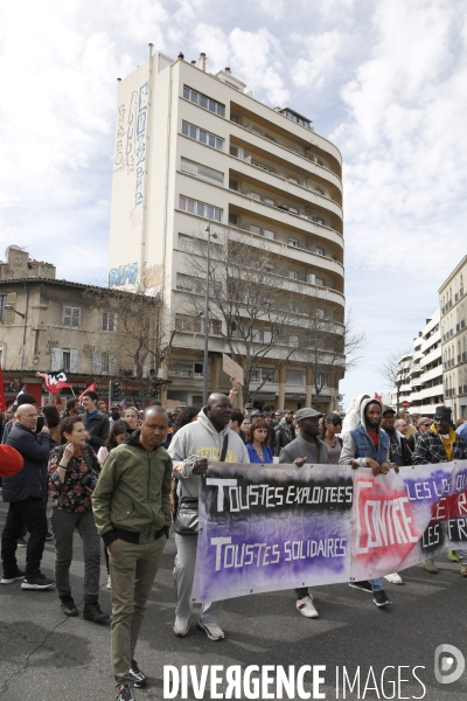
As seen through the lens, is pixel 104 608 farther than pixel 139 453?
Yes

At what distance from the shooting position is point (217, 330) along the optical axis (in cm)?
3481

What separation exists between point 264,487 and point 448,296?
6791cm

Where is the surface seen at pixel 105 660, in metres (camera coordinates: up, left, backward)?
(-2.23, 0.92, -3.70)

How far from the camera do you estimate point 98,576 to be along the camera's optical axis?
14.6 feet

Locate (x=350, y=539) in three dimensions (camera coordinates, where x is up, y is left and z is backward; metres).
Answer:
(-1.77, -1.10, -4.82)

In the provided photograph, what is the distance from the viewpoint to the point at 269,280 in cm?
3130

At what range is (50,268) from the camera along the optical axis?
36062 millimetres

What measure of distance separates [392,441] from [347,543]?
2421 mm

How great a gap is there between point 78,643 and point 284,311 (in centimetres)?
3020

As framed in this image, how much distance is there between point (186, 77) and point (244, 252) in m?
14.6

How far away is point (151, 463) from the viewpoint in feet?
11.4

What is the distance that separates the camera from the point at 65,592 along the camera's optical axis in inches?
179

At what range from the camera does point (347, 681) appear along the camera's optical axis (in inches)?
137

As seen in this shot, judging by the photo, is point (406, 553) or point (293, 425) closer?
point (406, 553)

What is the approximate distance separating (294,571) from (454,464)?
2.69 meters

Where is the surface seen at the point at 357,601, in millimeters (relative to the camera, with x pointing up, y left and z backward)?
(-2453, -1218, -5035)

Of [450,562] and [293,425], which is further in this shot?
[293,425]

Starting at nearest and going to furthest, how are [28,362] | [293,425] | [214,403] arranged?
[214,403], [293,425], [28,362]

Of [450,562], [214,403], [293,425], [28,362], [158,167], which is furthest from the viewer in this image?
[158,167]

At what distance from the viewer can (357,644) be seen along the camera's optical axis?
4.00m

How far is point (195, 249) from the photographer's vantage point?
111 ft

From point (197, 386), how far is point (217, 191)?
13.8 m
